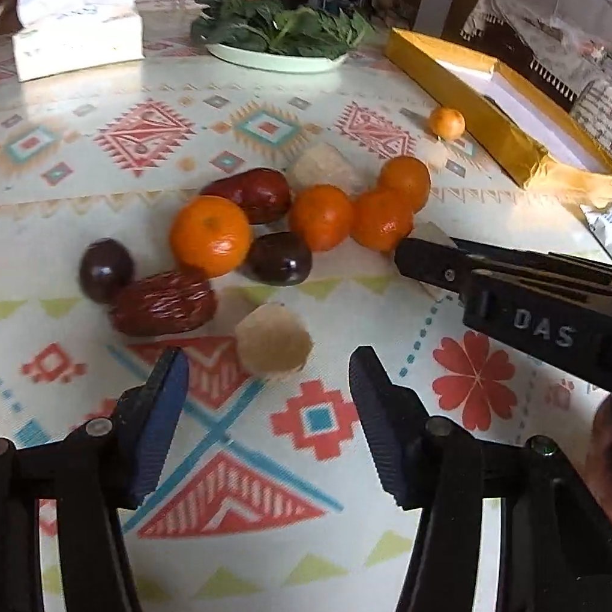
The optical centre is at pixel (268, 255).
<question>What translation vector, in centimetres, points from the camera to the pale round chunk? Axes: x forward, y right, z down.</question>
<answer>(13.3, 0.2, 3.2)</answer>
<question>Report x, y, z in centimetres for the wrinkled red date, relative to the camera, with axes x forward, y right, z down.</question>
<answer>(13.3, -4.0, 1.7)</answer>
